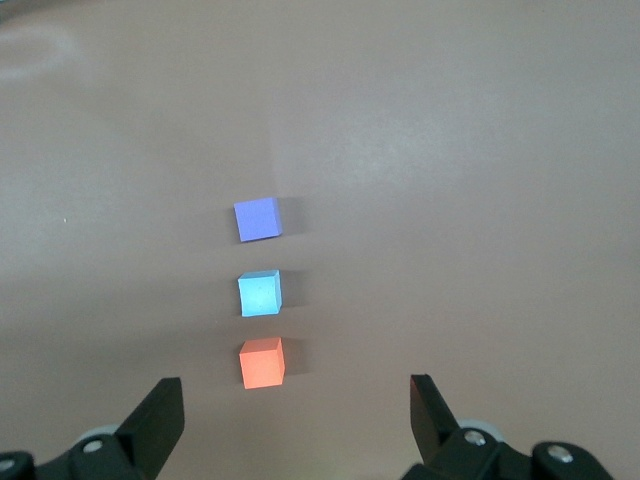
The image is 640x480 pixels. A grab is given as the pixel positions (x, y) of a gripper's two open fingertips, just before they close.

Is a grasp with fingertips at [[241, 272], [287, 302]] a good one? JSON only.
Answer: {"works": true}

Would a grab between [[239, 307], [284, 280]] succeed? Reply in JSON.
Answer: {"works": true}

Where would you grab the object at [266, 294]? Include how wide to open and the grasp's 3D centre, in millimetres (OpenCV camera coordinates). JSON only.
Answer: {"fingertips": [[238, 294], [284, 289]], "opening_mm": 77, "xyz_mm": [-99, 82, 633]}

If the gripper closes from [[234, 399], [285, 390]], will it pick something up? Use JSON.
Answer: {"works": false, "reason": "misses"}

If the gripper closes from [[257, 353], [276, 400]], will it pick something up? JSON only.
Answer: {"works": false, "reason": "finger_hits_object"}

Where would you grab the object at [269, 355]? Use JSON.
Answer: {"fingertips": [[240, 365], [289, 363]]}

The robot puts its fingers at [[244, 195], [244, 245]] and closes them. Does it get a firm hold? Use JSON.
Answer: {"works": true}

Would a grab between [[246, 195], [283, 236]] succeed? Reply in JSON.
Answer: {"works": true}

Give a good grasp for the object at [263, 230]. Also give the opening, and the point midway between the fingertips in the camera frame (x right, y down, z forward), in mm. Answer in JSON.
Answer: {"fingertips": [[235, 222], [286, 214]], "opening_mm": 83, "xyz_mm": [-99, -37, 628]}

